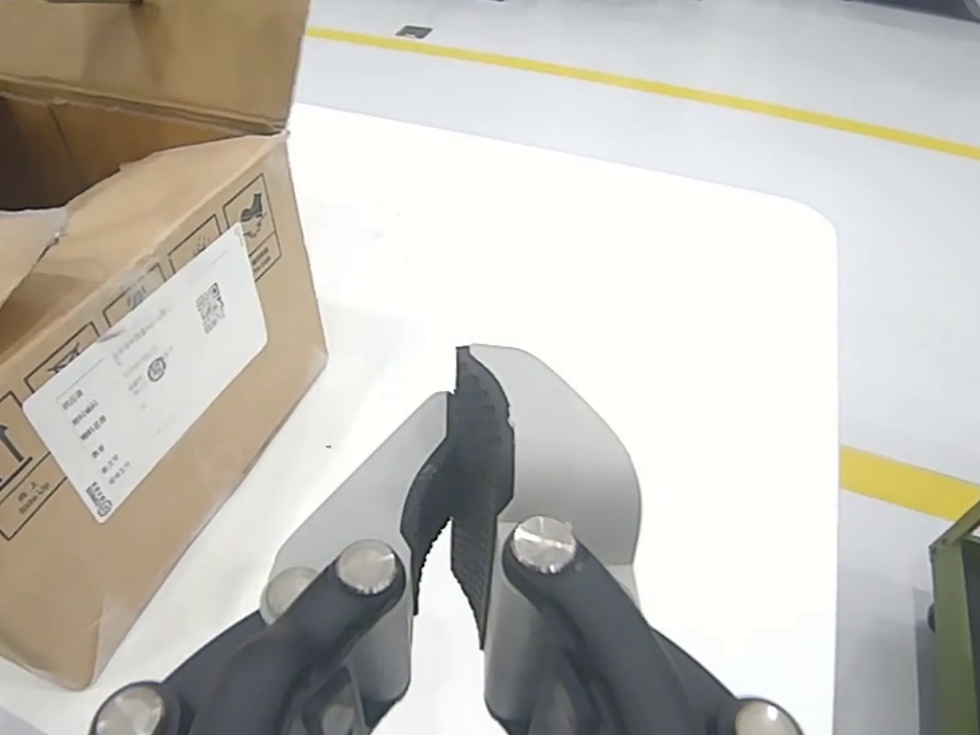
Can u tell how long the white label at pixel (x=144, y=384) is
approximately 124 mm
